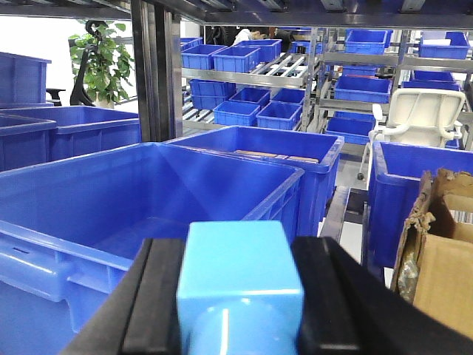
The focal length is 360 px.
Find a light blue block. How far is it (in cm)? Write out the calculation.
Location: (240, 292)
Edge pixels: (178, 288), (301, 288)
Size in pixels = 301 - 178 = 123 px
Real size ≈ 2.8 cm
Depth = focal length * real size / size in pixels = 360 * 2.8 / 123 = 8.2 cm
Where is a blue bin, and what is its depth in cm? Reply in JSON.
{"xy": [284, 143], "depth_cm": 105.0}
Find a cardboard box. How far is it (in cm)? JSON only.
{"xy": [432, 277], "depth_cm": 31.2}
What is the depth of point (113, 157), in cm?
60.7
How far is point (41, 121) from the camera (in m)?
0.77
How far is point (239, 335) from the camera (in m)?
0.07
